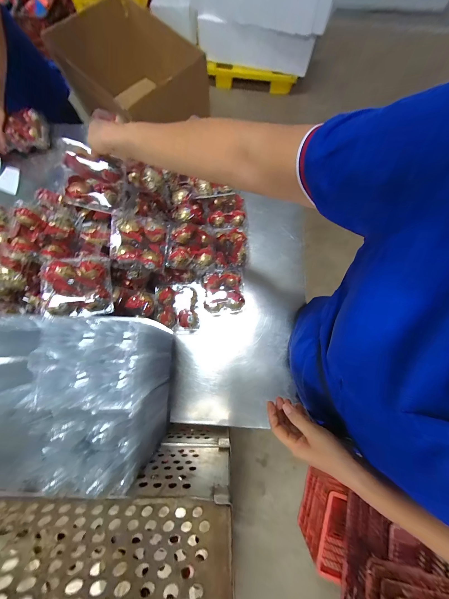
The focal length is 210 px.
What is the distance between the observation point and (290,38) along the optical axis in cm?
115.1

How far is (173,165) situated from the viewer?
32.9cm

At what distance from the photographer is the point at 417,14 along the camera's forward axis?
1.369 meters

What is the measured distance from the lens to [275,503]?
1150 millimetres

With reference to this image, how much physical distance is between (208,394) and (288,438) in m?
0.248

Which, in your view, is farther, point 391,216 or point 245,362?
point 245,362

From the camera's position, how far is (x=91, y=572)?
0.661 ft

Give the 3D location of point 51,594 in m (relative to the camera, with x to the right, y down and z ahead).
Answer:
(-0.149, 0.253, 0.180)

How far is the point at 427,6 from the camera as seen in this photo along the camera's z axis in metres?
1.335

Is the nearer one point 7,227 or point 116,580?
point 116,580

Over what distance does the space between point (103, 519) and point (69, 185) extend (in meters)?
0.557

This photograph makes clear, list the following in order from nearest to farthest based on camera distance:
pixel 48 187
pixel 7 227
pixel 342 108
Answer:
pixel 7 227
pixel 48 187
pixel 342 108

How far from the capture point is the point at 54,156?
721mm

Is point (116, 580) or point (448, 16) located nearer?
point (116, 580)

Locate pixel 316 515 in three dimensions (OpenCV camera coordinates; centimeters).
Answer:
(45.0, 105.1, 102.0)

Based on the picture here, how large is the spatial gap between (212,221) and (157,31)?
751 mm

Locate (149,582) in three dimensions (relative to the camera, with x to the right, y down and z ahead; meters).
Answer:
(-0.069, 0.261, 0.193)

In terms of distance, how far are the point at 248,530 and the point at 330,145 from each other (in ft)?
5.075

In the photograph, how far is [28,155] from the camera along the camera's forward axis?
27.41 inches

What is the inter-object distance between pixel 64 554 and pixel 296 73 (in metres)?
2.311

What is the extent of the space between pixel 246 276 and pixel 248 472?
1.187 metres

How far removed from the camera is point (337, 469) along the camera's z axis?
0.284m

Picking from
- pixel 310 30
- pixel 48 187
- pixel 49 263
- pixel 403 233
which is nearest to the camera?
pixel 403 233
